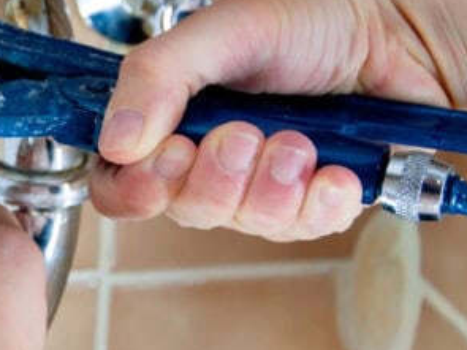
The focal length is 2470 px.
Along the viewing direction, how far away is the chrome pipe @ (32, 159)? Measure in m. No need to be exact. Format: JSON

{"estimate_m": 0.88}

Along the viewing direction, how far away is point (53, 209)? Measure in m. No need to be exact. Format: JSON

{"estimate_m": 0.89}

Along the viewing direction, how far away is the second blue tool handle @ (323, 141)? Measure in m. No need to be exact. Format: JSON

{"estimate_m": 0.77}

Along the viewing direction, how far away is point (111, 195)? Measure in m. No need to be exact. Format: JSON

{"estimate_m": 0.84}

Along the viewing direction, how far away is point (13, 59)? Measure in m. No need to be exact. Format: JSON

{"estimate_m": 0.82}

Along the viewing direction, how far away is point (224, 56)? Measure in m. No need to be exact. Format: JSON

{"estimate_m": 0.83}

